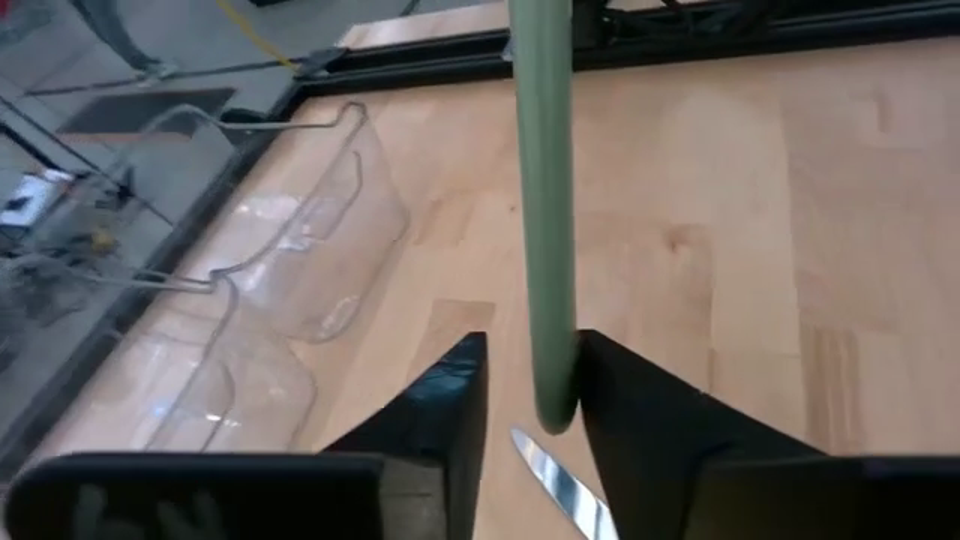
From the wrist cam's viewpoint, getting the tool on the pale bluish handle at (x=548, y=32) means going up.
